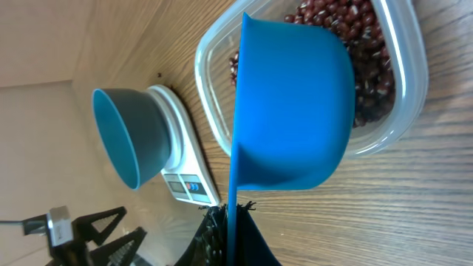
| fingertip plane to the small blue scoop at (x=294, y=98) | 2.6 centimetres |
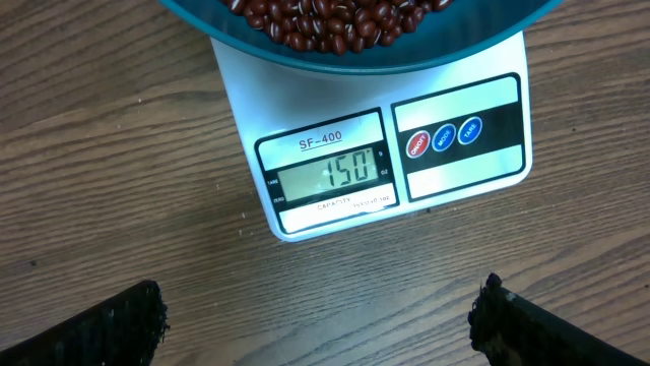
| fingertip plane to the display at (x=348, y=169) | 9.4 centimetres |
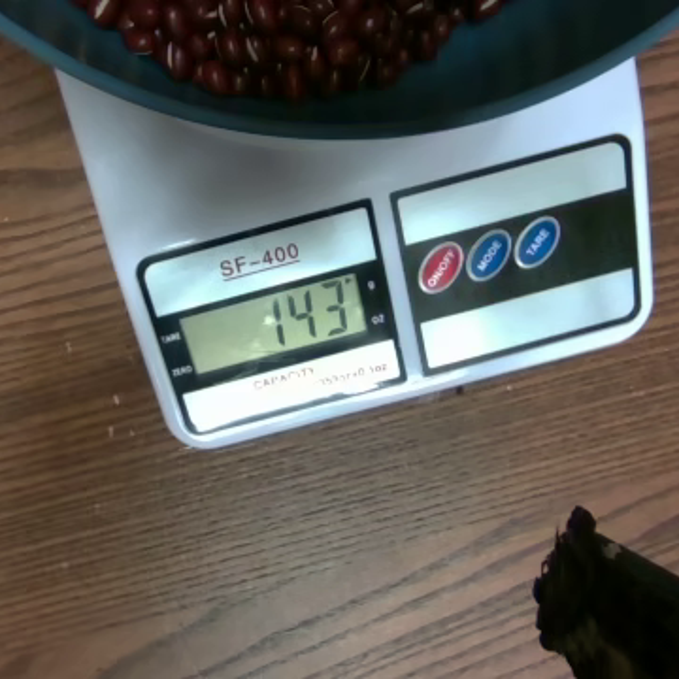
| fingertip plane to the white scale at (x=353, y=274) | 9.6 centimetres |
